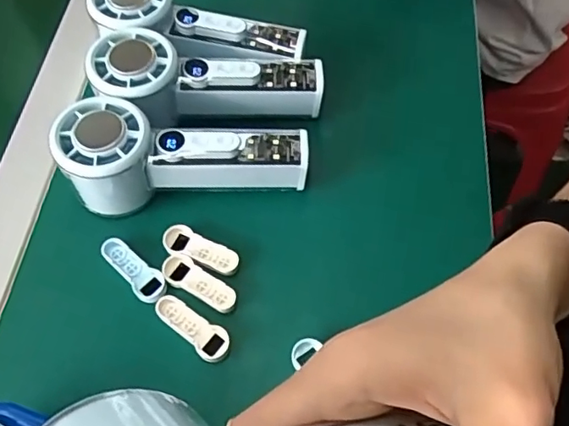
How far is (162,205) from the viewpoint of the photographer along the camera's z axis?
0.361 metres

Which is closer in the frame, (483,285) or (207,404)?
(483,285)

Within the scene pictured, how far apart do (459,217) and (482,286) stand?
256 mm

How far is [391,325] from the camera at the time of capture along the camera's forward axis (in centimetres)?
17.1

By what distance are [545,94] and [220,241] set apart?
65.6 centimetres

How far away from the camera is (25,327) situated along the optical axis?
335 millimetres

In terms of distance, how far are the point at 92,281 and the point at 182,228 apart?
64 mm

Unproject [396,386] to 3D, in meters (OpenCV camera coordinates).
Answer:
(0.032, 0.049, 0.157)

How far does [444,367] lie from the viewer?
156mm

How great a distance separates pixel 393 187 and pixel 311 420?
11.31 inches

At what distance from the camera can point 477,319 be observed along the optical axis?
16.7 centimetres

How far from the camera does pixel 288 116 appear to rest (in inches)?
15.57

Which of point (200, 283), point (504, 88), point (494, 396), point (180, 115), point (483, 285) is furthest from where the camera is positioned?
point (504, 88)

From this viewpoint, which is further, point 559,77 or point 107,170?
point 559,77

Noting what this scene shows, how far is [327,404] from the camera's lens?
160mm

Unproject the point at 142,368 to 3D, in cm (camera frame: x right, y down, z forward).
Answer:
(-8.1, 9.0, 31.9)

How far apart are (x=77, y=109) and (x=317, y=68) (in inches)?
6.20

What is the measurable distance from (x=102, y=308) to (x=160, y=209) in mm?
71

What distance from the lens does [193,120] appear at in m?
0.395

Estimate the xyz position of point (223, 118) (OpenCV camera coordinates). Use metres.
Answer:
(-0.043, -0.067, 0.396)

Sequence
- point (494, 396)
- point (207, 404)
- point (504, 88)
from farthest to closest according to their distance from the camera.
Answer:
point (504, 88), point (207, 404), point (494, 396)

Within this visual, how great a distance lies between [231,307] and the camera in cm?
33.0

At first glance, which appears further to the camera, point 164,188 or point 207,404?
point 164,188
